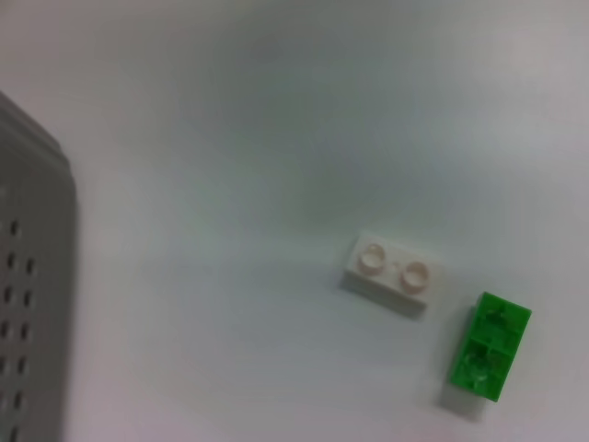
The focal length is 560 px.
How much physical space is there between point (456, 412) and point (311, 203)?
0.089m

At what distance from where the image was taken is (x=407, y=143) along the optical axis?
21.4 centimetres

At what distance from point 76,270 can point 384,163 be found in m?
0.124

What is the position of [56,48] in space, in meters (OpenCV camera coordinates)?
(-0.100, -0.076, 0.244)

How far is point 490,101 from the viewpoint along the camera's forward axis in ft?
0.701

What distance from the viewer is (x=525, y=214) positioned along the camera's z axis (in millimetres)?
203

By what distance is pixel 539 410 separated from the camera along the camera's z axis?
18.8 cm

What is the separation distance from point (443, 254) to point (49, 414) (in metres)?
0.146

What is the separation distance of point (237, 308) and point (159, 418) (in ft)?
0.156

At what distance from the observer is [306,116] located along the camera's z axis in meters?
0.222

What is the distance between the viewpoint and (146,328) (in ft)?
0.690

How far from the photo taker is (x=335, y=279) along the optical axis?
0.675ft

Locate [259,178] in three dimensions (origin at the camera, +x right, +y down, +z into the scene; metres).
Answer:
(-0.011, -0.018, 0.218)

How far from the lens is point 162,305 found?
21.2 centimetres

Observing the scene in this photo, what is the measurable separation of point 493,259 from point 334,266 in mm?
56

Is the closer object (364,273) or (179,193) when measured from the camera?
(364,273)

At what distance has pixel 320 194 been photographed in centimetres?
21.4

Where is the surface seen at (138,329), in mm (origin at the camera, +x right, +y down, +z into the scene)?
(-56, 39, 211)

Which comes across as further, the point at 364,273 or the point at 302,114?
the point at 302,114

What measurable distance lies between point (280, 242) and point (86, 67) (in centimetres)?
11.4
